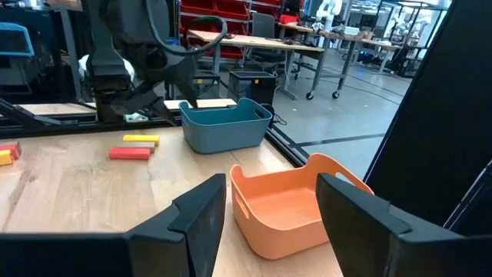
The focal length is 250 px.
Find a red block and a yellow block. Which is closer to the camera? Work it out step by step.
Red block: pixel (120, 153), depth: about 48.9 cm
Yellow block: pixel (128, 138), depth: about 54.2 cm
Compare the depths: 48.9 < 54.2
Closer: red block
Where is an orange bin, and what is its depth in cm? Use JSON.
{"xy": [277, 216], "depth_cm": 41.2}
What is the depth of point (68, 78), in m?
2.441
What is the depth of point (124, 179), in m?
0.441
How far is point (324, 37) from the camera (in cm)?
347.6
